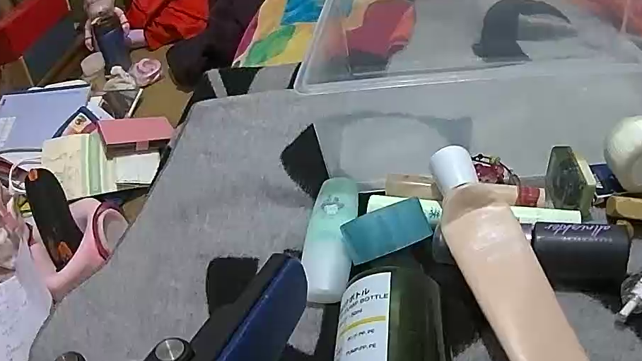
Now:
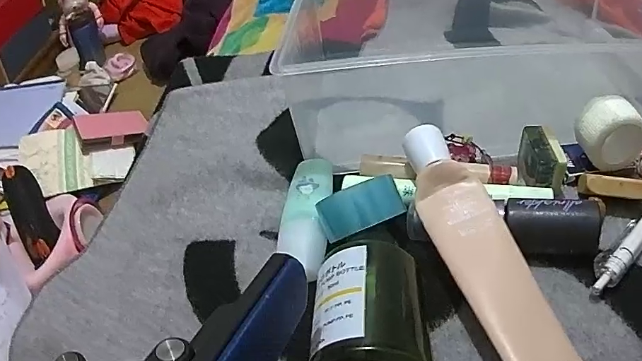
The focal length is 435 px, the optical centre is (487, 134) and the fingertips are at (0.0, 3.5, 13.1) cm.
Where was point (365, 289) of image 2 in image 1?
[389, 317]
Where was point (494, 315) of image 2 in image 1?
[518, 342]
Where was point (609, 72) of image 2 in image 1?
[640, 90]
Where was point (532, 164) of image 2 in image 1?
[561, 185]
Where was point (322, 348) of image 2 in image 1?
out of view
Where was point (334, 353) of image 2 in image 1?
out of view
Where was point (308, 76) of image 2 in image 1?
[333, 95]
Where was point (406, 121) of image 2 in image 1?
[433, 138]
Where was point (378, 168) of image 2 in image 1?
[404, 188]
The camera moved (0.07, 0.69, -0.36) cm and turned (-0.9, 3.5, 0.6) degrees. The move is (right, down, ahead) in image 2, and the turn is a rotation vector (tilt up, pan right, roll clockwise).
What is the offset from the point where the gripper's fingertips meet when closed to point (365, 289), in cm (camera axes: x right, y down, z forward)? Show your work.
Match in image 1: (389, 317)
Lens distortion: too large to triangulate
Estimated depth ~ 13.1 cm
Right of the camera ~ -4.0 cm
Down from the camera ~ 5.1 cm
Offset = (right, down, depth) - fingertips = (-4.0, 5.1, 13.1) - (0.0, 3.5, 13.1) = (-4.0, 1.6, 0.0) cm
If I closed now, would that point be between the fingertips? maybe
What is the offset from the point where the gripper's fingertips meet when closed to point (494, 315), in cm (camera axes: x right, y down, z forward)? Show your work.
Match in image 1: (518, 342)
Lens distortion: too large to triangulate
Estimated depth ~ 15.0 cm
Right of the camera ~ 0.2 cm
Down from the camera ~ 6.7 cm
Offset = (right, down, depth) - fingertips = (0.2, 6.7, 15.0) - (0.0, 3.5, 13.1) = (0.2, 3.2, 1.9) cm
If I closed now, would that point be between the fingertips? no
